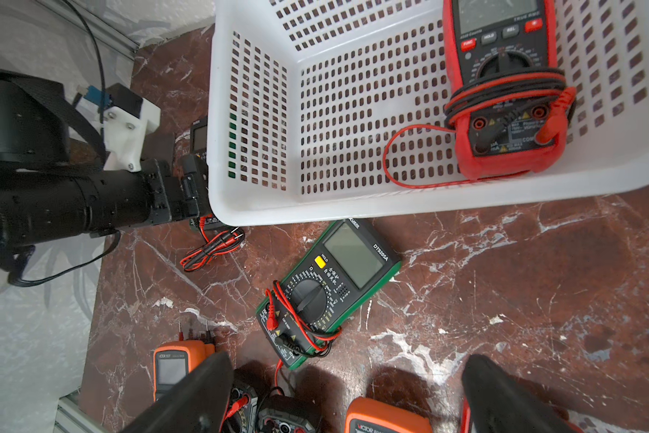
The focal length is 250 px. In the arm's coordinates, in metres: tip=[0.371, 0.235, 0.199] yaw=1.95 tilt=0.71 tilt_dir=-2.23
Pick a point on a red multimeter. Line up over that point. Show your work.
Red multimeter: at (509, 105)
Going straight down, the gripper lands at: (416, 297)
Error right in the picture ≈ 0.085 m
Error up in the picture ≈ 0.150 m
Picture right, in the arm's axes = (cos(yaw), sin(yaw)) = (cos(1.95), sin(1.95)) = (-0.370, 0.929)
Picture up, in the arm's axes = (-sin(yaw), cos(yaw)) = (-0.929, -0.370)
Move = error right × picture right + error up × picture up = 0.085 × (-0.370, 0.929) + 0.150 × (-0.929, -0.370) = (-0.171, 0.023) m
Goal = tip + move = (0.371, 0.235) + (-0.171, 0.023) = (0.200, 0.258) m
Distance to move = √((-0.171)² + 0.023²) = 0.173 m
Lined up to begin with (within 0.02 m)? 0.173 ≥ 0.02, so no
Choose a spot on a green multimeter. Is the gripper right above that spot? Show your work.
Green multimeter: at (349, 263)
Going straight down, the gripper lands at: (416, 297)
Error right in the picture ≈ -0.066 m
Error up in the picture ≈ 0.033 m
Picture right, in the arm's axes = (cos(yaw), sin(yaw)) = (cos(1.95), sin(1.95)) = (-0.370, 0.929)
Picture up, in the arm's axes = (-sin(yaw), cos(yaw)) = (-0.929, -0.370)
Move = error right × picture right + error up × picture up = -0.066 × (-0.370, 0.929) + 0.033 × (-0.929, -0.370) = (-0.006, -0.074) m
Goal = tip + move = (0.371, 0.235) + (-0.006, -0.074) = (0.365, 0.161) m
Distance to move = √((-0.006)² + (-0.074)²) = 0.074 m
Lined up (within 0.02 m)? 0.074 ≥ 0.02, so no
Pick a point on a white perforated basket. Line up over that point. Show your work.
White perforated basket: at (327, 72)
Going straight down, the gripper lands at: (416, 297)
Error right in the picture ≈ -0.107 m
Error up in the picture ≈ 0.269 m
Picture right, in the arm's axes = (cos(yaw), sin(yaw)) = (cos(1.95), sin(1.95)) = (-0.370, 0.929)
Picture up, in the arm's axes = (-sin(yaw), cos(yaw)) = (-0.929, -0.370)
Move = error right × picture right + error up × picture up = -0.107 × (-0.370, 0.929) + 0.269 × (-0.929, -0.370) = (-0.210, -0.199) m
Goal = tip + move = (0.371, 0.235) + (-0.210, -0.199) = (0.161, 0.036) m
Distance to move = √((-0.210)² + (-0.199)²) = 0.289 m
Lined up to begin with (within 0.02 m)? 0.289 ≥ 0.02, so no
